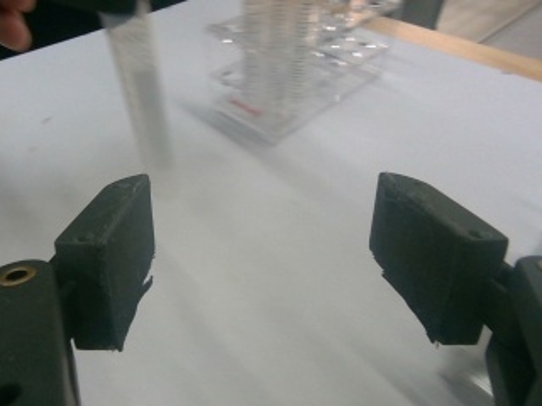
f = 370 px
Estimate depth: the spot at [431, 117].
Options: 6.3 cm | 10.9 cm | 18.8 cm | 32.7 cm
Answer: 32.7 cm
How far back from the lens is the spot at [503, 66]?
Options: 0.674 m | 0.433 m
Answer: 0.433 m
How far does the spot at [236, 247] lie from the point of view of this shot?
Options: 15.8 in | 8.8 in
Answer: 8.8 in
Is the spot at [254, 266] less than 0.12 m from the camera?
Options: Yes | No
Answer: No
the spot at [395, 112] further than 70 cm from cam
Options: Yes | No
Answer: No
